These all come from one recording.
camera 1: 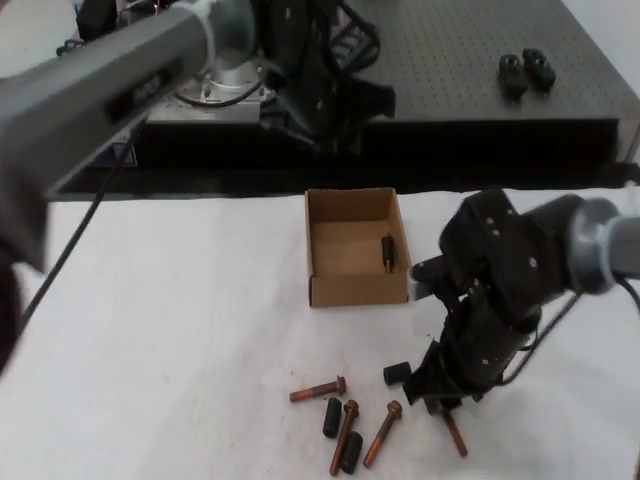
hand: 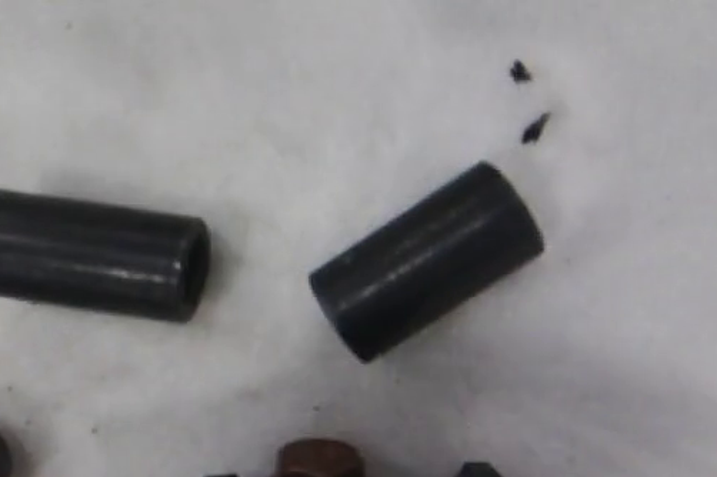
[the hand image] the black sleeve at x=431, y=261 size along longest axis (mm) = 35
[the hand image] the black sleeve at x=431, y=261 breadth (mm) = 17
